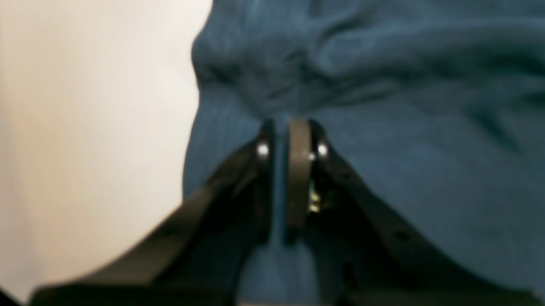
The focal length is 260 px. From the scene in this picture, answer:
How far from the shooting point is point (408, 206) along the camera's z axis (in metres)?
0.12

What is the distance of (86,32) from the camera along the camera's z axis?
158 millimetres

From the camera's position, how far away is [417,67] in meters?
0.12

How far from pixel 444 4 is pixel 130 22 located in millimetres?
172

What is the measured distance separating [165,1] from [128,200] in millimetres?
114

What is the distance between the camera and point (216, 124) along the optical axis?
0.431ft

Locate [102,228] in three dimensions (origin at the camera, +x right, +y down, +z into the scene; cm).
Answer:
(-8.7, 3.9, 13.7)

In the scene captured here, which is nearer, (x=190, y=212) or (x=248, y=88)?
(x=190, y=212)

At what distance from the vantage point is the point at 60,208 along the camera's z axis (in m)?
0.14

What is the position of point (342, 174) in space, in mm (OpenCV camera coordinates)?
(24, 7, 86)

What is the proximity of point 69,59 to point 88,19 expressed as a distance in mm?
27

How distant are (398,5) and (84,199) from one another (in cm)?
19.3

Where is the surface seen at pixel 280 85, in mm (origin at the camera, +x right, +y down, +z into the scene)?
(4, -34, 128)

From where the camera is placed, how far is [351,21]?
0.424 feet

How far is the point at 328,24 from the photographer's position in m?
0.13

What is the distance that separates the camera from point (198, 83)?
0.14 m

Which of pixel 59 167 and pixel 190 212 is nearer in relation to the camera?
pixel 190 212

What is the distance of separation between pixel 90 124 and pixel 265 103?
9.9 cm

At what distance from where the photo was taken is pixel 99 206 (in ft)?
0.46

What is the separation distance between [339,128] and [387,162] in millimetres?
29

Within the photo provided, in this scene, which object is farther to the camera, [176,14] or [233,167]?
[176,14]
